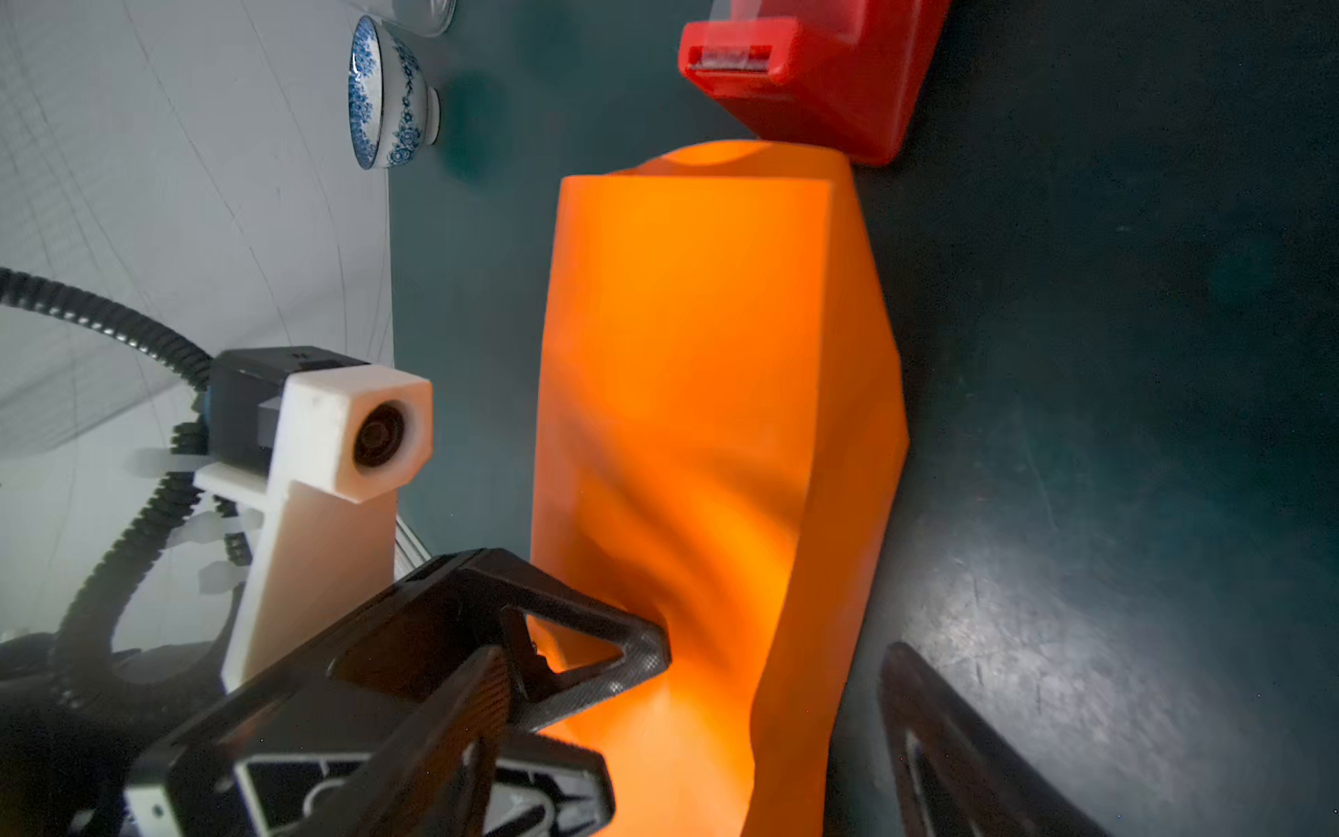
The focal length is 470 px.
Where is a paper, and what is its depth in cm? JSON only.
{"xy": [689, 363], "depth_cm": 13.8}
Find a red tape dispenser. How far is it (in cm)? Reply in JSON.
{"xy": [811, 72], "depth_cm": 12.9}
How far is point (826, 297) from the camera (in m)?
0.11
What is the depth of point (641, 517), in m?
0.16
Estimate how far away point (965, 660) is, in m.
0.16
